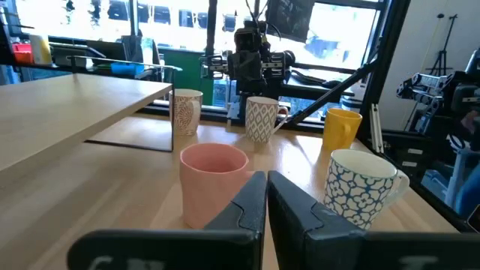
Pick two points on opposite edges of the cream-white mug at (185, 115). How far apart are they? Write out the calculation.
Physical size ~ 11.6 cm
Endpoints: (185, 89), (185, 134)
Apparent size = 134 - 89 = 45 px
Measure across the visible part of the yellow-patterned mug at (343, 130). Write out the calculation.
Physical size ~ 7.6 cm
Endpoints: (325, 127), (355, 133)
Apparent size = sqrt((355 - 325)**2 + (133 - 127)**2) = 31 px
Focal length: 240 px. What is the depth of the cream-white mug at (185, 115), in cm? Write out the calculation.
Distance = focal length * physical size / apparent size = 240 * 11.6 / 45 = 61.9 cm
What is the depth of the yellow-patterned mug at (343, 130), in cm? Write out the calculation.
Distance = focal length * physical size / apparent size = 240 * 7.6 / 31 = 58.8 cm
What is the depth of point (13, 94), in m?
0.308
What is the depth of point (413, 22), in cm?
274.8
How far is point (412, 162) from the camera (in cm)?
77.1
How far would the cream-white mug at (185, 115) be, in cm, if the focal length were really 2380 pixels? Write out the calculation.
Distance = focal length * physical size / apparent size = 2380 * 11.6 / 45 = 613.5 cm
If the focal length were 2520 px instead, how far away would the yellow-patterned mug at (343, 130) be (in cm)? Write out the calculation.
Distance = focal length * physical size / apparent size = 2520 * 7.6 / 31 = 617.8 cm
